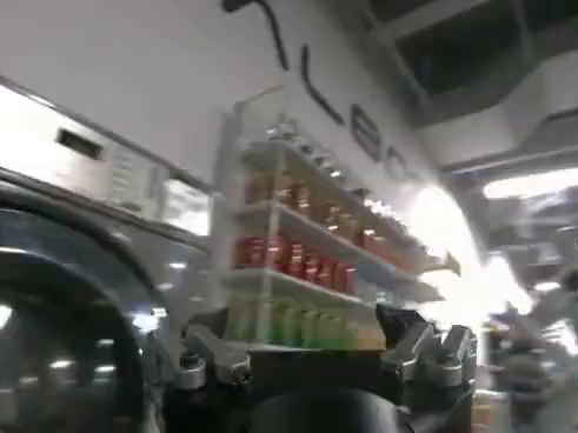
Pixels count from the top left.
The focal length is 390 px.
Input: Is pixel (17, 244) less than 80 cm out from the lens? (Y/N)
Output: Y
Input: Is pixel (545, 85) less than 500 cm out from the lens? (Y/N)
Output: Y
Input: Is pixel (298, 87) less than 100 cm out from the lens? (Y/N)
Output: N
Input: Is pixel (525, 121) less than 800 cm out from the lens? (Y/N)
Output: Y
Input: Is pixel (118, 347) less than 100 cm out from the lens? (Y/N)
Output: Y
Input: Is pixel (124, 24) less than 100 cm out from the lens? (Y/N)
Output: N
